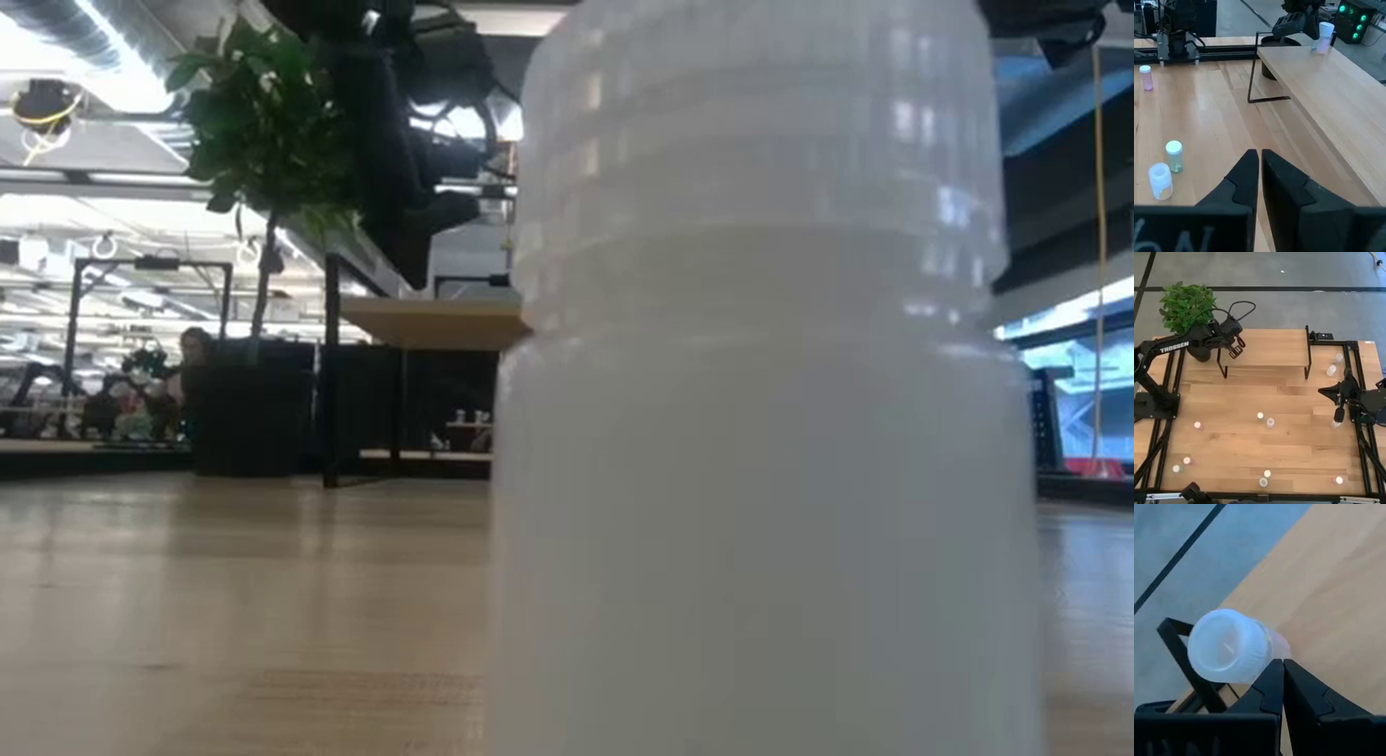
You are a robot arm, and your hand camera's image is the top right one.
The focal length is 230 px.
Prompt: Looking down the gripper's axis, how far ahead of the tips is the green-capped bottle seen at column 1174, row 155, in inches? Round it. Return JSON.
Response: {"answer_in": 10}

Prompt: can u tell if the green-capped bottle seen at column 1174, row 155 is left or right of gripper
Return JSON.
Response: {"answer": "left"}

